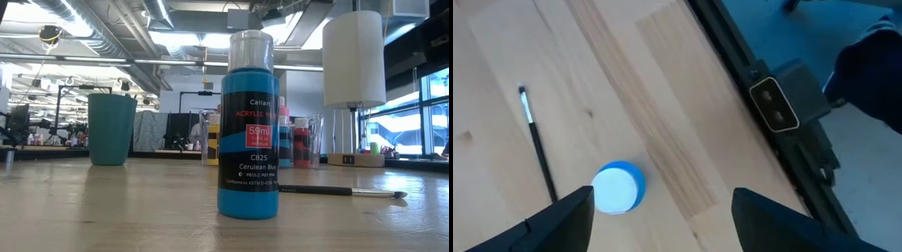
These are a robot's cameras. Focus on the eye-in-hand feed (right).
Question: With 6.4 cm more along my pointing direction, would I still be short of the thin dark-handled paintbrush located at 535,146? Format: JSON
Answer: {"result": true}

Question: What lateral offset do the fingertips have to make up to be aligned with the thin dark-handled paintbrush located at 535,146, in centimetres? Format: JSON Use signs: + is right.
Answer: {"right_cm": -10}

